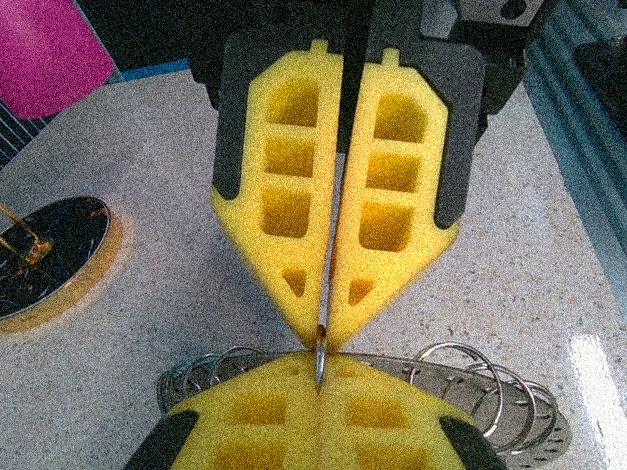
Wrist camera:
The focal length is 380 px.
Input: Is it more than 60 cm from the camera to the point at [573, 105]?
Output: No.
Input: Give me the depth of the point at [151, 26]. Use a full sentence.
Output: The photo places the point at [151, 26] at a depth of 67.0 cm.
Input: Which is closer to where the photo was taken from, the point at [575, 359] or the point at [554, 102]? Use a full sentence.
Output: Between the point at [575, 359] and the point at [554, 102], the one more in the foreground is the point at [575, 359].
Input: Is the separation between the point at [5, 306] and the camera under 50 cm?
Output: Yes.
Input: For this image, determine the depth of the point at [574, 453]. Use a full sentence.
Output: The depth at the point at [574, 453] is 18.4 cm.
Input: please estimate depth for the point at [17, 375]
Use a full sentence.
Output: The point at [17, 375] lies at roughly 29.7 cm from the camera.
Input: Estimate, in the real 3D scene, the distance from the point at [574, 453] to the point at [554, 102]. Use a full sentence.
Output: The straight-line distance between the point at [574, 453] and the point at [554, 102] is 31.5 cm.
